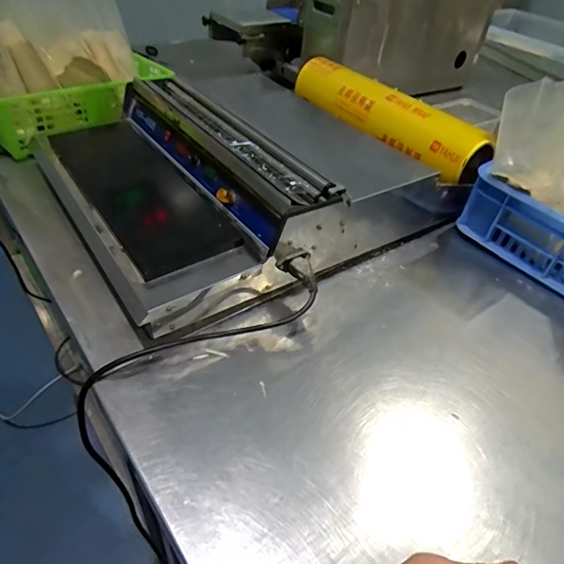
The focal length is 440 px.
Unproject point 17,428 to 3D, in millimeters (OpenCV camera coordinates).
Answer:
(-663, 366, 1099)

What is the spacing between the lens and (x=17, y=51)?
70.5 centimetres

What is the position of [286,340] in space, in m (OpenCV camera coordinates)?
(0.005, 0.068, 0.507)

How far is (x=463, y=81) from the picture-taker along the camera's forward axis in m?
1.226

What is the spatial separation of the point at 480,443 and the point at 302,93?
27.97 inches

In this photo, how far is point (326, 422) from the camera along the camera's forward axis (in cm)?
43.4

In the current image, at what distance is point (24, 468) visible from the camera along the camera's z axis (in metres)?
1.072

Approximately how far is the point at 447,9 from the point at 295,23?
1.257 feet

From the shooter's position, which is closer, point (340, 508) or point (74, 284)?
point (340, 508)

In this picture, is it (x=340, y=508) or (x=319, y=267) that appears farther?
(x=319, y=267)

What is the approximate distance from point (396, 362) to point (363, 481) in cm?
14.7

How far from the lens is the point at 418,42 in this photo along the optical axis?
1.129m

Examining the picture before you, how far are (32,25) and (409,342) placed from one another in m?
0.769

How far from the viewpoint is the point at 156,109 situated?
0.721 meters

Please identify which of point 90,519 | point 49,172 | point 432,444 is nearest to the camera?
point 432,444

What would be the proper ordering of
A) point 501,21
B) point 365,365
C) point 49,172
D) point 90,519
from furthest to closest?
point 501,21, point 90,519, point 49,172, point 365,365

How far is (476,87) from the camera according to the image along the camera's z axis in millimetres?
1253

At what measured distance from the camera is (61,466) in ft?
3.468

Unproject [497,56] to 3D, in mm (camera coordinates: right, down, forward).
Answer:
(621, -651, 1264)

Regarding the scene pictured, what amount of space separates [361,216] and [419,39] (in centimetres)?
81.5

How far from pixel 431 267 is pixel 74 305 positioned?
479mm

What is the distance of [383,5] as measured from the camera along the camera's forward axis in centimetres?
97.4

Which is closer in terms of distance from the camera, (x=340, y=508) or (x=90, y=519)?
(x=340, y=508)
